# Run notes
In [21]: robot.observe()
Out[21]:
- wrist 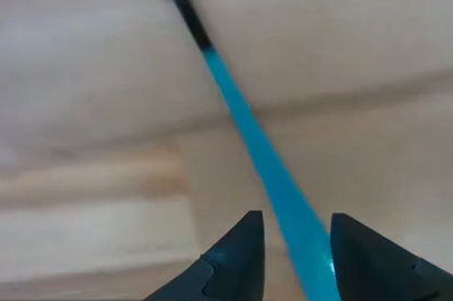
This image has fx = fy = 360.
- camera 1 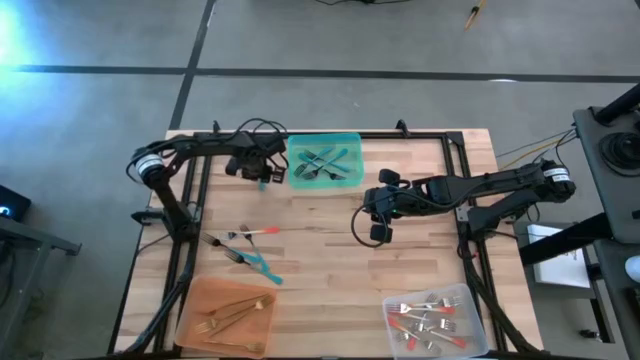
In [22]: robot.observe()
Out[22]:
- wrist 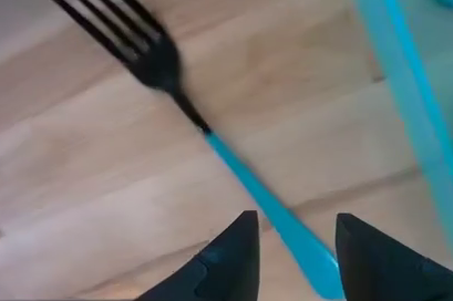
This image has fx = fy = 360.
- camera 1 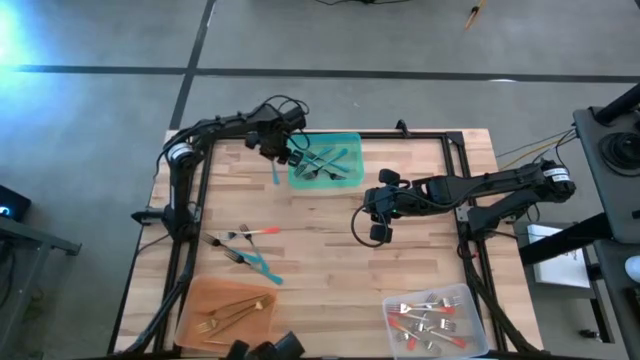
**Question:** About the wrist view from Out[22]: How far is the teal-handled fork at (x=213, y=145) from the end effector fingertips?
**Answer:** 0.056 meters

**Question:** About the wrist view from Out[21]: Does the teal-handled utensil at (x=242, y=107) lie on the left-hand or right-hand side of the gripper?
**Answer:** left

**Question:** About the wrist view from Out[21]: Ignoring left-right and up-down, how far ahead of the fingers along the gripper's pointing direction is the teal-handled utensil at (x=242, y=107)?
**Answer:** 0.016 meters

